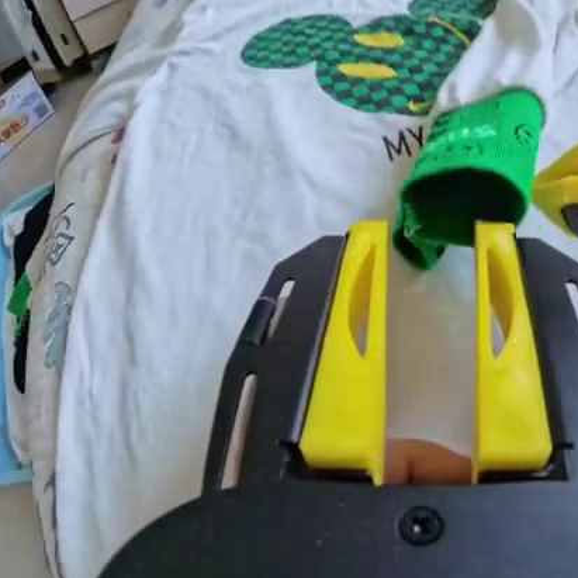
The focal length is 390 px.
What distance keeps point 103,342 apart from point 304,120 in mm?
214

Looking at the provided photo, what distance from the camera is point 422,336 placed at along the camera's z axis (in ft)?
0.614

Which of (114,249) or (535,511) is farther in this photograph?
(114,249)

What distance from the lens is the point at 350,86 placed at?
0.998ft

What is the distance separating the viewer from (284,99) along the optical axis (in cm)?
31.7

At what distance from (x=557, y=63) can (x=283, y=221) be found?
10.83 inches

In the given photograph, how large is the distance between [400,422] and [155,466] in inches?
5.05

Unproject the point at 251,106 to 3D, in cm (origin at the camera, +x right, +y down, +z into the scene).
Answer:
(-4.0, -15.3, 32.4)

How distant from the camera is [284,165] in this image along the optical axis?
27.5 cm

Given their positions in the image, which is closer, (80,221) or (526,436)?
(526,436)

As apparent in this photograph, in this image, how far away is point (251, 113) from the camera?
0.319 metres

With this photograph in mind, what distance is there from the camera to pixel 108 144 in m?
0.389

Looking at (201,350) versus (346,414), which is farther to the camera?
(201,350)

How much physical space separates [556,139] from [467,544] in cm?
27.3

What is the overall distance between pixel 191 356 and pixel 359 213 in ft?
0.419

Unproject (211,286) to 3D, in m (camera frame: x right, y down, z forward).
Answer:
(-0.046, -0.001, 0.243)

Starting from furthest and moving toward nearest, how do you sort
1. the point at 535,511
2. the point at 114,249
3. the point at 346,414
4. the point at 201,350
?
1. the point at 114,249
2. the point at 201,350
3. the point at 346,414
4. the point at 535,511

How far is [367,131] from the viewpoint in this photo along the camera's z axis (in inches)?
10.66

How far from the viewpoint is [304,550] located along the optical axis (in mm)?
52

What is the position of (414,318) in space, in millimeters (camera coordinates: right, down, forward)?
(61, 16, 193)

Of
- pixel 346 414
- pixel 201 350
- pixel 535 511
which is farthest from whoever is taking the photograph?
pixel 201 350

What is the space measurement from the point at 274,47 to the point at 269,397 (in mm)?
397

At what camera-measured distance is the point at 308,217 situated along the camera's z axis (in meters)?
0.246
